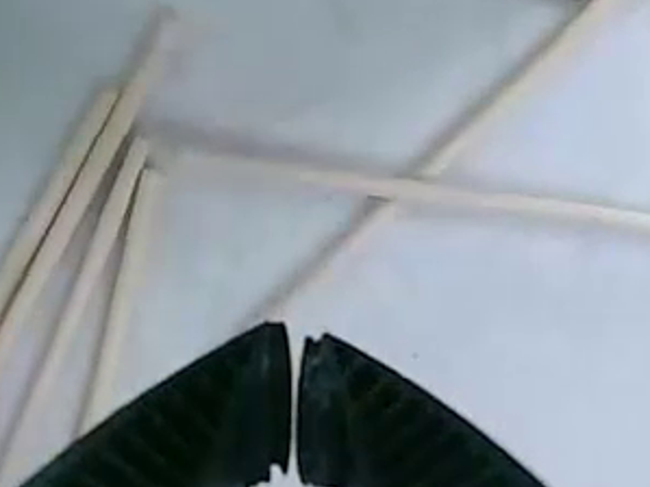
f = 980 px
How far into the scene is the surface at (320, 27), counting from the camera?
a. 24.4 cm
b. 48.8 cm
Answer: a. 24.4 cm
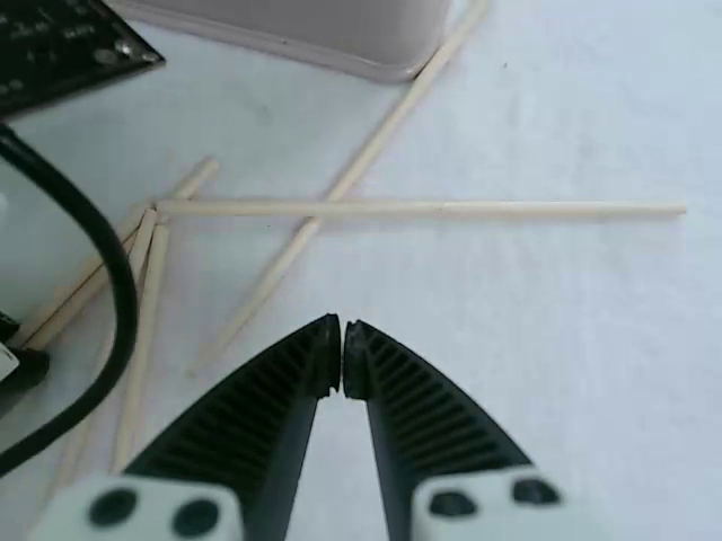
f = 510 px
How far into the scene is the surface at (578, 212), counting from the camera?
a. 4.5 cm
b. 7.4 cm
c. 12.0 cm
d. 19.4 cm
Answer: d. 19.4 cm
